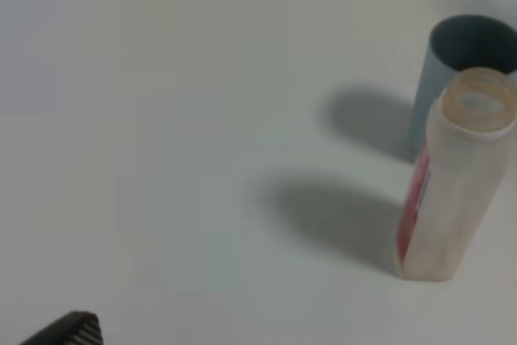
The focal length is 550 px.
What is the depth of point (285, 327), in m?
0.36
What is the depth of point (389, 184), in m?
0.44
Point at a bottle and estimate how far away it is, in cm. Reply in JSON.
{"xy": [464, 155], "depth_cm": 30.7}
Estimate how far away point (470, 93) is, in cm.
30.9
